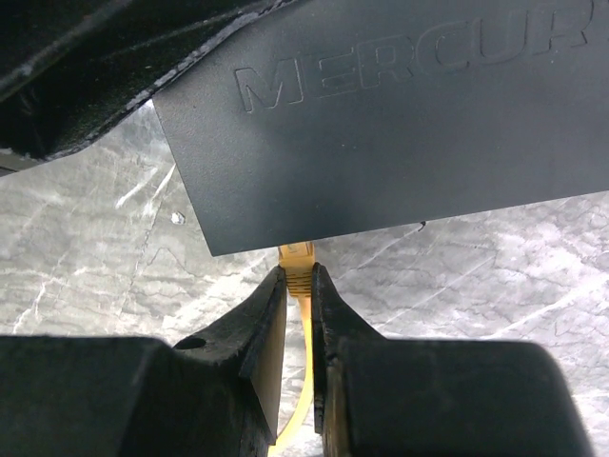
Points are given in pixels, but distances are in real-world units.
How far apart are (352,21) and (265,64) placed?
0.079ft

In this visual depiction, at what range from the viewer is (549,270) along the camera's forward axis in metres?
0.160

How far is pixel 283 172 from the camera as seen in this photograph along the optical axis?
11.1 centimetres

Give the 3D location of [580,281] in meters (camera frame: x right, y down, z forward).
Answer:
(0.119, 0.024, 0.163)

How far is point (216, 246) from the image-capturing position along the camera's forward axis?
0.124 m

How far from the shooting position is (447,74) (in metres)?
0.097

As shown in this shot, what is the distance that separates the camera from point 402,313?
172 mm

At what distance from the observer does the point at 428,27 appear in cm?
9.2

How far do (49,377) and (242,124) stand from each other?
83 millimetres

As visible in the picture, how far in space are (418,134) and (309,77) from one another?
0.034m

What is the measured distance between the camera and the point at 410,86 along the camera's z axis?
9.9cm

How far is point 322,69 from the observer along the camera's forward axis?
0.317 feet

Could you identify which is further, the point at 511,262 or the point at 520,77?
the point at 511,262

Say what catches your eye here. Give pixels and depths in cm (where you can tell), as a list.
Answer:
- yellow cable [308,379]
- yellow plug [297,255]: 14.1 cm

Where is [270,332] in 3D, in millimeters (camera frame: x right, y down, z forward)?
(-9, 23, 80)

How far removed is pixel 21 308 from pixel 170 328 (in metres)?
0.068

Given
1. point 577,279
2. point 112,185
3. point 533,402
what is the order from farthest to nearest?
point 577,279, point 112,185, point 533,402
